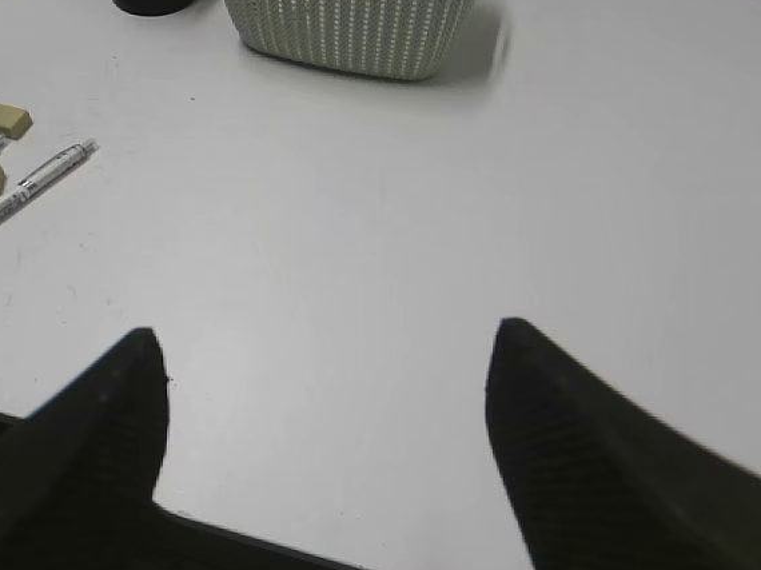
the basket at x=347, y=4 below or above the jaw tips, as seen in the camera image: above
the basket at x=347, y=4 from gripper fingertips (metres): 0.387
